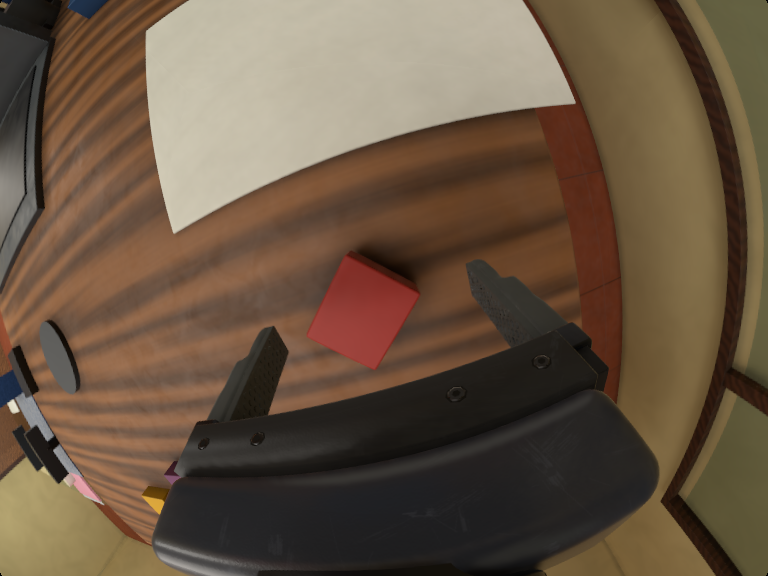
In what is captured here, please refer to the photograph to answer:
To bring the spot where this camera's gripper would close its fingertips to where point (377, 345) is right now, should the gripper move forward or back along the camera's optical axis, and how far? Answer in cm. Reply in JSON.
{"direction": "forward", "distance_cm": 5.4}

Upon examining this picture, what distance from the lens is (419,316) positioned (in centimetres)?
23.9

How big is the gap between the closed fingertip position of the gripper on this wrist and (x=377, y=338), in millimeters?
59

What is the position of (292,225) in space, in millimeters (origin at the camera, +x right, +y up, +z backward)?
(-74, 50, -221)

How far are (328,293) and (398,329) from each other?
2.22 inches

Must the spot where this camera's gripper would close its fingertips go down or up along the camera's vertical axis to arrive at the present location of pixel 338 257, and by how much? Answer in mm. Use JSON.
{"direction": "up", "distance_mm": 37}

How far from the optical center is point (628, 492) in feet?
0.08

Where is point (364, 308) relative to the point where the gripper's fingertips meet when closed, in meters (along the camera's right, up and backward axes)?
(-0.007, -0.002, -0.048)

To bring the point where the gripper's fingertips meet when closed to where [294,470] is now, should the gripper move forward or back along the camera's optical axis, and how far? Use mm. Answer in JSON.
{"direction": "back", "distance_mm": 104}

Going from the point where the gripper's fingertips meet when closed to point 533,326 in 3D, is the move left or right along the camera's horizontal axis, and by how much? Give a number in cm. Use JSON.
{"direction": "right", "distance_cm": 5.7}

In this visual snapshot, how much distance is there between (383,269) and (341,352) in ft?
0.23

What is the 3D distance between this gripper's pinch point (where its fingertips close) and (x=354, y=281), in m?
0.05

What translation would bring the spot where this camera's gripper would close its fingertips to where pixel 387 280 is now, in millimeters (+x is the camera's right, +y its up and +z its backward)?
(9, 18, -43)

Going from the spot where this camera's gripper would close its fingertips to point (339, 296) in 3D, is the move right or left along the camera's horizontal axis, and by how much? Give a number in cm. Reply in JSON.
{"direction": "left", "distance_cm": 2.4}

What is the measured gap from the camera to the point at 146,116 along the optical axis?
19.0cm

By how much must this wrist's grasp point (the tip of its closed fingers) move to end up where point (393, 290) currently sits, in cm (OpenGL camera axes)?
(1.4, 1.1, -4.5)

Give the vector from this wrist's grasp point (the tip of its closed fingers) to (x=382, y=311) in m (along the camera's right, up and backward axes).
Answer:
(0.006, -0.004, -0.048)

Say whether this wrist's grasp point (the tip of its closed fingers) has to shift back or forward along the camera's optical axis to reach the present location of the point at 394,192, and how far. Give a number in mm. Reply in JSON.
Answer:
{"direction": "forward", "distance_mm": 60}

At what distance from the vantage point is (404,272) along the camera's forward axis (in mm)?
230
